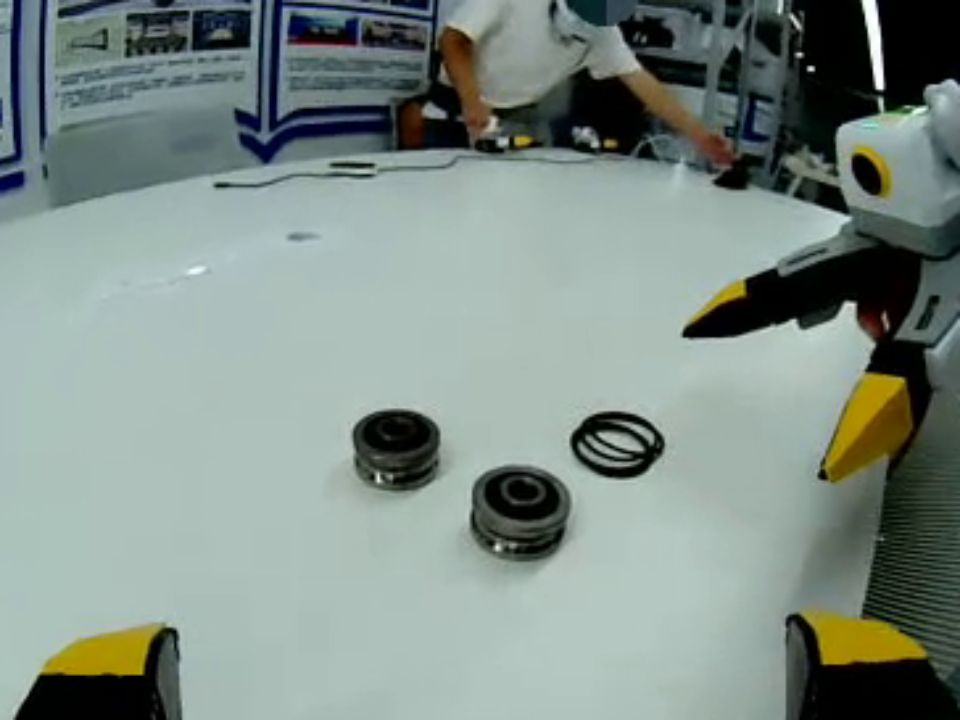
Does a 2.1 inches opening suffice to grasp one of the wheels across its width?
Yes.

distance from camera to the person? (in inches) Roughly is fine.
54 inches.

